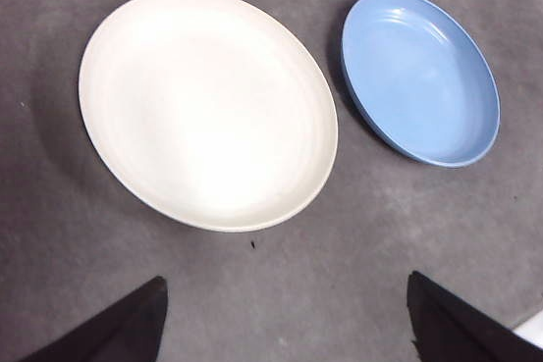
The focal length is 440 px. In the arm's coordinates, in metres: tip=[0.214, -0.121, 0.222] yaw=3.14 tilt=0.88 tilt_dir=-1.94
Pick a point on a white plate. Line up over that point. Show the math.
White plate: at (208, 111)
Where the gripper would land: (169, 351)
Offset right in the picture ≈ 0.009 m
Offset up in the picture ≈ 0.181 m
Picture right, in the arm's axes = (cos(yaw), sin(yaw)) = (cos(3.14), sin(3.14)) = (-1.000, 0.002)
Picture up, in the arm's axes = (-sin(yaw), cos(yaw)) = (-0.002, -1.000)
Move = offset right × picture right + offset up × picture up = 0.009 × (-1.000, 0.002) + 0.181 × (-0.002, -1.000) = (-0.009, -0.181) m
Goal = tip + move = (0.214, -0.121) + (-0.009, -0.181) = (0.205, -0.302) m
Distance to move = √((-0.009)² + (-0.181)²) = 0.181 m
Lined up already (within 0.02 m)? 0.181 ≥ 0.02, so no
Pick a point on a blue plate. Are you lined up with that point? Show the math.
Blue plate: at (417, 76)
Where the gripper would land: (169, 351)
Offset right in the picture ≈ 0.232 m
Offset up in the picture ≈ 0.283 m
Picture right, in the arm's axes = (cos(yaw), sin(yaw)) = (cos(3.14), sin(3.14)) = (-1.000, 0.002)
Picture up, in the arm's axes = (-sin(yaw), cos(yaw)) = (-0.002, -1.000)
Move = offset right × picture right + offset up × picture up = 0.232 × (-1.000, 0.002) + 0.283 × (-0.002, -1.000) = (-0.233, -0.283) m
Goal = tip + move = (0.214, -0.121) + (-0.233, -0.283) = (-0.019, -0.404) m
Distance to move = √((-0.233)² + (-0.283)²) = 0.367 m
Lined up (within 0.02 m)? 0.367 ≥ 0.02, so no
